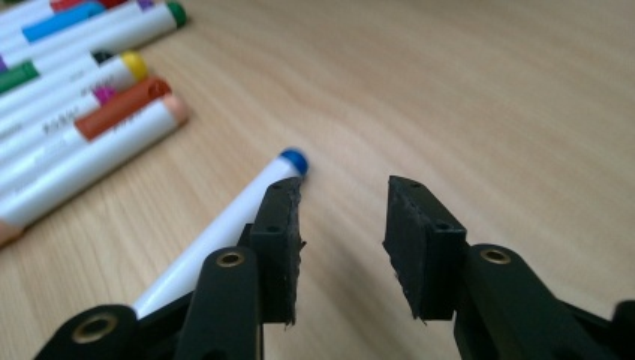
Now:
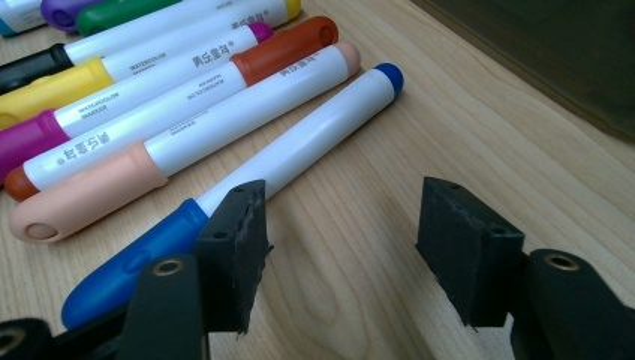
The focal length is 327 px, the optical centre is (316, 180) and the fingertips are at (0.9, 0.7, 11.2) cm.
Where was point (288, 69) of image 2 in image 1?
[119, 126]
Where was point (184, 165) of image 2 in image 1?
[36, 218]
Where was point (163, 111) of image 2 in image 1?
[12, 175]
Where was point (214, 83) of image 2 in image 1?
[57, 145]
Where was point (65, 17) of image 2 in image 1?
out of view
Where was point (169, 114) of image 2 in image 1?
[16, 177]
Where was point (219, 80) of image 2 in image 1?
[61, 142]
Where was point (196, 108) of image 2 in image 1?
[39, 169]
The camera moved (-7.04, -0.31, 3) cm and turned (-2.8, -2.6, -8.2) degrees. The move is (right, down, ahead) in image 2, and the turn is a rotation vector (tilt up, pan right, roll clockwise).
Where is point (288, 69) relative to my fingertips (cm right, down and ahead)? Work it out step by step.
In image 1: (119, 126)
Lens distortion: small
Corrected for the turn = (119, 126) rotated by (2.8, 2.6, 8.2) degrees = (147, 85)
Disparity in x = 147 - 288 = -141 px
Pixels from centre = 147 - 316 = -169 px
Depth = (focal length * move right - pixels from centre * move ahead) / disparity = (327 * (-7.04) - (-169) * 3) / (-141) = (-2302.08 - (-507)) / (-141) = -1795.08 / (-141) = 12.7 cm
Right of the camera = (x - centre x) * depth / focal length = (288 - 316) * 12.7 / 327 = -1.1 cm
Down from the camera = (y - centre y) * depth / focal length = (69 - 180) * 12.7 / 327 = -4.3 cm
From the fingertips = (right, down, depth) - fingertips = (-1.1, -4.3, 12.7) - (0.9, 0.7, 11.2) = (-2.0, -5.0, 1.5) cm
Is that point where the fingertips would close? no
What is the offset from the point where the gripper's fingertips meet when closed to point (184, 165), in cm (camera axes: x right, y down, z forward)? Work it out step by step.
In image 1: (36, 218)
Lens distortion: small
Corrected for the turn = (36, 218) rotated by (2.8, 2.6, 8.2) degrees = (60, 163)
Disparity in x = 60 - 184 = -124 px
Pixels from centre = 60 - 316 = -256 px
Depth = (focal length * move right - pixels from centre * move ahead) / disparity = (327 * (-7.04) - (-256) * 3) / (-124) = (-2302.08 - (-768)) / (-124) = -1534.08 / (-124) = 12.4 cm
Right of the camera = (x - centre x) * depth / focal length = (184 - 316) * 12.4 / 327 = -5.0 cm
Down from the camera = (y - centre y) * depth / focal length = (165 - 180) * 12.4 / 327 = -0.6 cm
From the fingertips = (right, down, depth) - fingertips = (-5.0, -0.6, 12.4) - (0.9, 0.7, 11.2) = (-5.9, -1.3, 1.2) cm
Is that point where the fingertips would close? no
